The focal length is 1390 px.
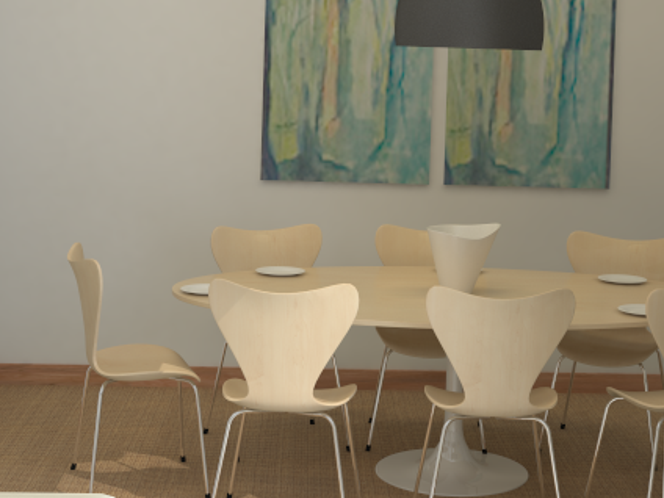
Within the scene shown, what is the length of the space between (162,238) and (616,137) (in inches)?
90.7

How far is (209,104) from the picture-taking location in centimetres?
679

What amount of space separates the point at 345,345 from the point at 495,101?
1422 mm

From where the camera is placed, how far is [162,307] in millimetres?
6933

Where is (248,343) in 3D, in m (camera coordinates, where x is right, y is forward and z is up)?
(-0.28, 4.79, -0.32)

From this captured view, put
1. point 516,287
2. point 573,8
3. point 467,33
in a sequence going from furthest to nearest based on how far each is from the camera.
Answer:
point 573,8 → point 516,287 → point 467,33

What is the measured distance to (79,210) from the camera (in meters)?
6.86

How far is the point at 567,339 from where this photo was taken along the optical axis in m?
6.07

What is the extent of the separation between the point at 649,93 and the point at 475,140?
91 cm

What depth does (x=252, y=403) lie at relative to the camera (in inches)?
191

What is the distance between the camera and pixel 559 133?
682cm

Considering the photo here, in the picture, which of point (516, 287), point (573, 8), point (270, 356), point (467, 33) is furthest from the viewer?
point (573, 8)

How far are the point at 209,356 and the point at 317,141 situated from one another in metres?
1.19

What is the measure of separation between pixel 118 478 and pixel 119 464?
0.18 meters

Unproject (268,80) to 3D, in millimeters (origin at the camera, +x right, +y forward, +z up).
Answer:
(-310, 6755, 822)

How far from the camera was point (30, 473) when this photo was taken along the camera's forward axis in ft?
18.3

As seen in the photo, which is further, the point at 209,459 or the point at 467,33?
the point at 209,459

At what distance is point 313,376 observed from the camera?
4.79m

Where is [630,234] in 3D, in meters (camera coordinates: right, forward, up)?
(1.50, 6.92, 0.07)

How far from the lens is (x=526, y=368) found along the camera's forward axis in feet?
15.7

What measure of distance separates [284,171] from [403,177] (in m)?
0.59

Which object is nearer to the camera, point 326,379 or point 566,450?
point 566,450

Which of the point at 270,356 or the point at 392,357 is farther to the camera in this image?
the point at 392,357
